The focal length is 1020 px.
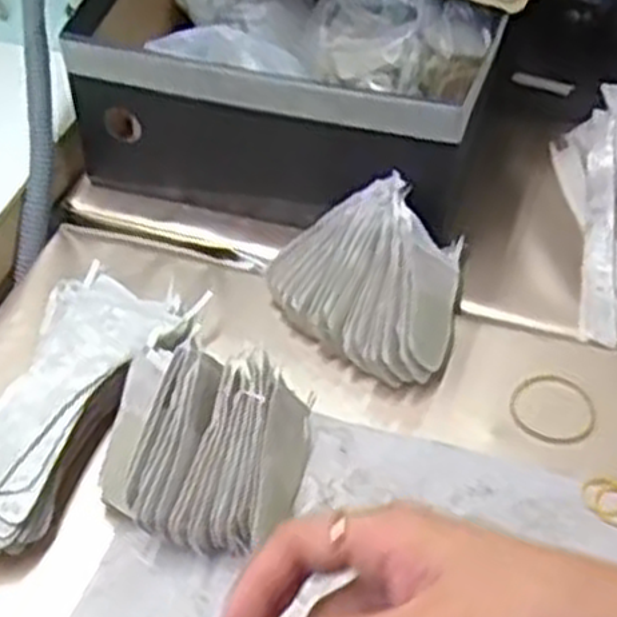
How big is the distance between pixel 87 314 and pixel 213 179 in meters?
0.133

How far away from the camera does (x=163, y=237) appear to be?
2.148 ft

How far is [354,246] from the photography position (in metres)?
0.587

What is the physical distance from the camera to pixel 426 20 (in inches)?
24.48

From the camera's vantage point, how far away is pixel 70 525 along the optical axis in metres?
0.511

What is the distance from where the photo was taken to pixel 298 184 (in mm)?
633

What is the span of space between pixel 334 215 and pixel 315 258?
3.3 cm

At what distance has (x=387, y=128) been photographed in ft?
1.883

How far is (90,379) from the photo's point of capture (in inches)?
21.10

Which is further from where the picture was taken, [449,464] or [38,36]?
[38,36]

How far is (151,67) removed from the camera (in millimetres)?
591

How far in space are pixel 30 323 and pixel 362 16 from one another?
280 millimetres

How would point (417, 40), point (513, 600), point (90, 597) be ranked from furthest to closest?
point (417, 40) > point (90, 597) > point (513, 600)

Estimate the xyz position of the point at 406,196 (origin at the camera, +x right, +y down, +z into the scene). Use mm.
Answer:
(57, -65, 600)

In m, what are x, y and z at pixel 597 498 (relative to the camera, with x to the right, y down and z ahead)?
(0.146, 0.096, 0.515)

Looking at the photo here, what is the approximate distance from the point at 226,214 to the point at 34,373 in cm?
18.1

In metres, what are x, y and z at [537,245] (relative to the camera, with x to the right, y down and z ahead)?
(0.143, -0.039, 0.644)

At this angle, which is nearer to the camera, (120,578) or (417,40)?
(120,578)

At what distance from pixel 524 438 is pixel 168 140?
0.926 feet

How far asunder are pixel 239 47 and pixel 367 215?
5.08 inches

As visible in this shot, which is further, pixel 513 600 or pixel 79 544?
pixel 79 544

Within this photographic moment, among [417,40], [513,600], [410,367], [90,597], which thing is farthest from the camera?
[417,40]

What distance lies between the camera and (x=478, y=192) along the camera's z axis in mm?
679
